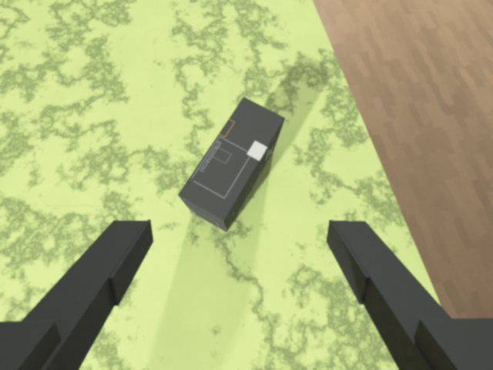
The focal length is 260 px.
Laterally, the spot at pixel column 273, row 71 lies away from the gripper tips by 4 centimetres right.
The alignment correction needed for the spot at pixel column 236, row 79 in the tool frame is 1 centimetre left and 6 centimetres up.
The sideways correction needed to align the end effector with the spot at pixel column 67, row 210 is 19 centimetres left.
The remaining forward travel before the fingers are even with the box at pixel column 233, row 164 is 12 centimetres.
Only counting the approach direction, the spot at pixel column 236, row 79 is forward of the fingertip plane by 28 centimetres.
